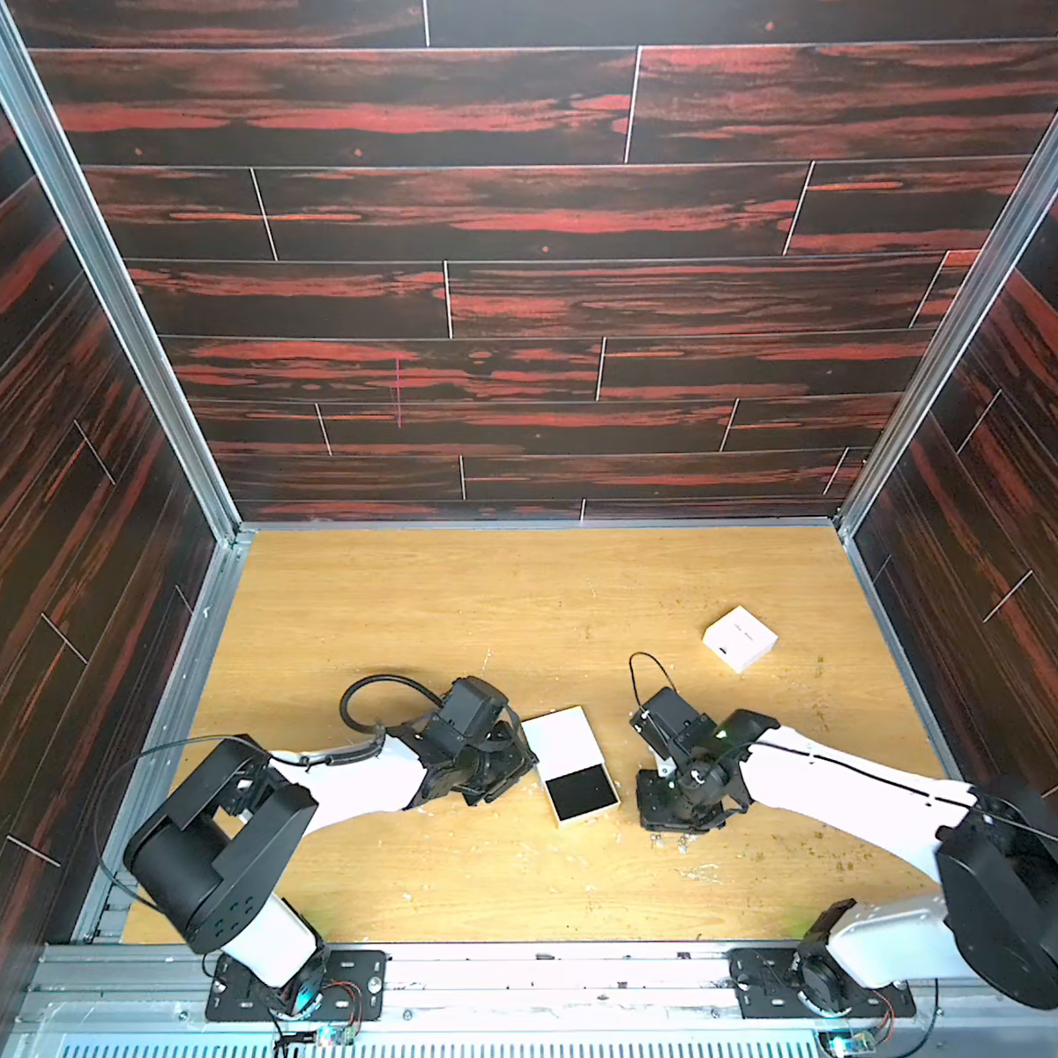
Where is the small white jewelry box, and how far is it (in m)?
(739, 640), 1.030 m
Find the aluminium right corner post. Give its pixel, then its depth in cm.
(954, 336), 93.1 cm
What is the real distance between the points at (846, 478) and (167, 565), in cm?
118.9
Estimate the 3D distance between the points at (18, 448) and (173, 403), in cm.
30.6
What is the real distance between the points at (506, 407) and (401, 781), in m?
0.623
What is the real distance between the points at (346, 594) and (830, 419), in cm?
87.3
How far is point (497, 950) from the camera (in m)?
0.786
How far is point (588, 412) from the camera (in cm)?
104.2
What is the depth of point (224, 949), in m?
0.468
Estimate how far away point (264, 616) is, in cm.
111.8
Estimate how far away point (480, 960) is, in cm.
78.6
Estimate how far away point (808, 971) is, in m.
0.664
